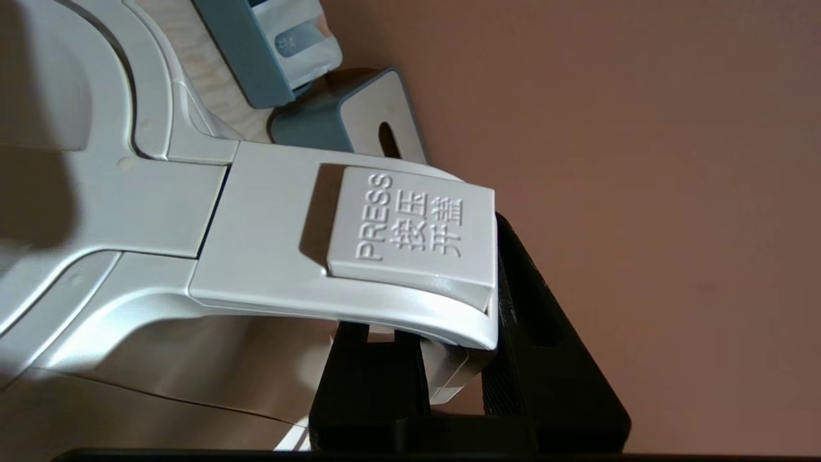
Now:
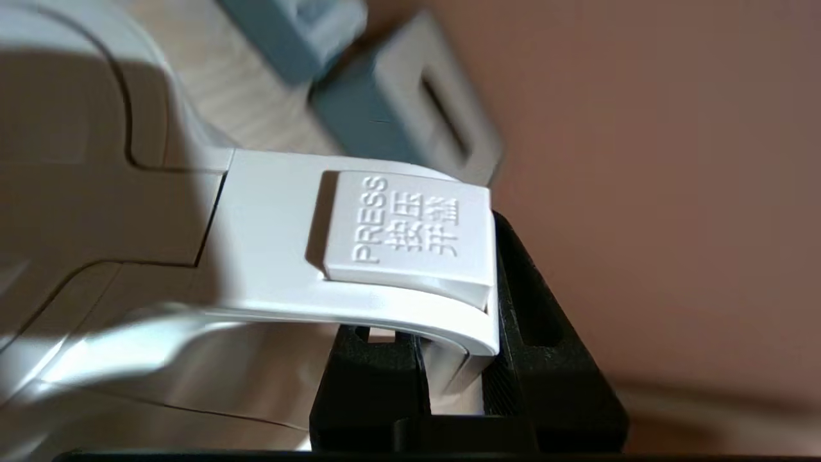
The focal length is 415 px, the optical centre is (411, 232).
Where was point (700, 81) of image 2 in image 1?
[619, 173]
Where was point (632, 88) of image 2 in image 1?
[564, 168]
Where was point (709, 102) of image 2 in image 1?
[624, 192]
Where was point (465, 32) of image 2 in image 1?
[428, 90]
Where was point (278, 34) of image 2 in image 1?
[251, 57]
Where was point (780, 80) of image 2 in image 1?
[678, 185]
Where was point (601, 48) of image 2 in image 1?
[543, 129]
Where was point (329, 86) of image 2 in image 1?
[289, 116]
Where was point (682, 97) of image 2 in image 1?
[604, 183]
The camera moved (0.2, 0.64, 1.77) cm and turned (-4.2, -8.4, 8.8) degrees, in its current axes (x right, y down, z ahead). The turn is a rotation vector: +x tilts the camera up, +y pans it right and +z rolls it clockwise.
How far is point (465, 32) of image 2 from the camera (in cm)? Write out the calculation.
In image 1: (428, 90)
Lens distortion: small
Corrected for the turn = (428, 90) rotated by (4.2, 8.4, -8.8) degrees = (465, 47)
Shift in y = 47 - 32 = 15 px
Pixels from centre = 47 - 232 = -185 px
Depth = (focal length · move down - pixels from centre · move ahead) / shift = (415 · 0.64 - (-185) · 1.77) / 15 = (265.6 - (-327.45)) / 15 = 593.05 / 15 = 39.5 cm
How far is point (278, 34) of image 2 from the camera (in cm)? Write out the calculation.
In image 1: (251, 57)
Lens distortion: small
Corrected for the turn = (251, 57) rotated by (4.2, 8.4, -8.8) degrees = (287, 52)
Shift in y = 52 - 34 = 18 px
Pixels from centre = 52 - 232 = -180 px
Depth = (focal length · move down - pixels from centre · move ahead) / shift = (415 · 0.64 - (-180) · 1.77) / 18 = (265.6 - (-318.6)) / 18 = 584.2 / 18 = 32.5 cm
